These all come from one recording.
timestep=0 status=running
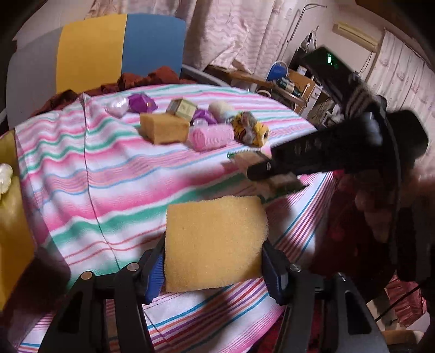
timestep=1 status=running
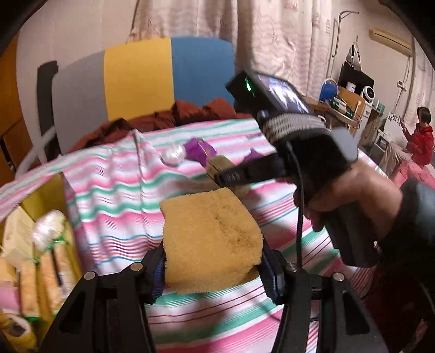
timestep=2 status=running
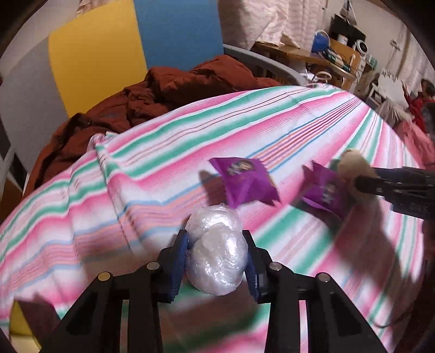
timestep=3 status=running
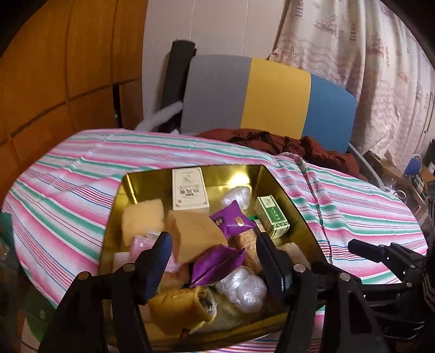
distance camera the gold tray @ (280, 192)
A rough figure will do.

0.27 m.

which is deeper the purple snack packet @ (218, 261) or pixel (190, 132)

Pixel (190, 132).

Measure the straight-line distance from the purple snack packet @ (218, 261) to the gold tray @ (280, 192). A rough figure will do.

0.18 m.

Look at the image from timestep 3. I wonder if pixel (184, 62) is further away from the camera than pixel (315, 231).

Yes.

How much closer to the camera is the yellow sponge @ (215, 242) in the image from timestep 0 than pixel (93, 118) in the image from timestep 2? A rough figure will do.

0.23 m.

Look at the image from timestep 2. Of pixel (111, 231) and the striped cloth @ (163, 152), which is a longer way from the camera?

The striped cloth @ (163, 152).

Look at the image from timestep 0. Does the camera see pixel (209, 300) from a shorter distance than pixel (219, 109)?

Yes.

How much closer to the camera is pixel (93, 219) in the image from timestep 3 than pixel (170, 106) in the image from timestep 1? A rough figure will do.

0.56 m.

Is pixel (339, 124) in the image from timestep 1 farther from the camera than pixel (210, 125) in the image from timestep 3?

Yes.

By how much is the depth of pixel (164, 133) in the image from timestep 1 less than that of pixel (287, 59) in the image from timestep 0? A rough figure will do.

1.15 m.

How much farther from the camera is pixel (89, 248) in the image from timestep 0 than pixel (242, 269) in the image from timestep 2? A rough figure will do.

0.02 m.

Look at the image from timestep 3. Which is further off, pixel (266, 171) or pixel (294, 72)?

Pixel (294, 72).

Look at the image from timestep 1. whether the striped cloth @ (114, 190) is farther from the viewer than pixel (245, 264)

Yes.

